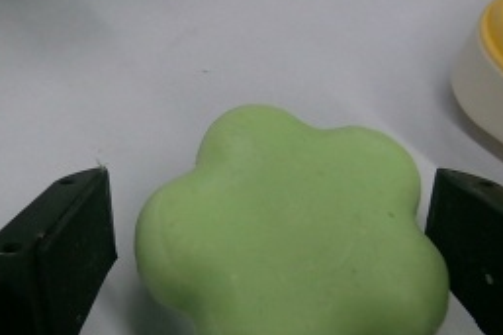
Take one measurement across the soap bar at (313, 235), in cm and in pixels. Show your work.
True size ≈ 5.7 cm
Endpoints: (164, 303), (417, 188)
Apparent size = √((417 - 164)² + (303 - 188)²) = 278 px
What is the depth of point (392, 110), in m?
0.140
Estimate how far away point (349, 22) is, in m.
0.160
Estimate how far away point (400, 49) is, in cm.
15.4
